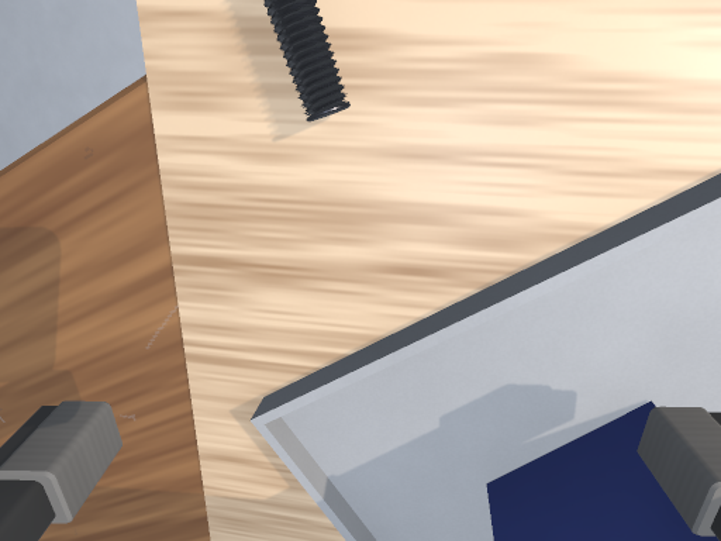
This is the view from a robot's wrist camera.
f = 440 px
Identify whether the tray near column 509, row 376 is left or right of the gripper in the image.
right
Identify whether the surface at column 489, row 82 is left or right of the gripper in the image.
right
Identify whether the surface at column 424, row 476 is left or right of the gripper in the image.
right
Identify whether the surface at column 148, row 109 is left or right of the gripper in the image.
left
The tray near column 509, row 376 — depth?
4.3 inches
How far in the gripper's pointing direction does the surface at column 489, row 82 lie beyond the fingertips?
1.3 inches
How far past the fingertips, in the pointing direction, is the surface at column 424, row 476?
1.0 inches
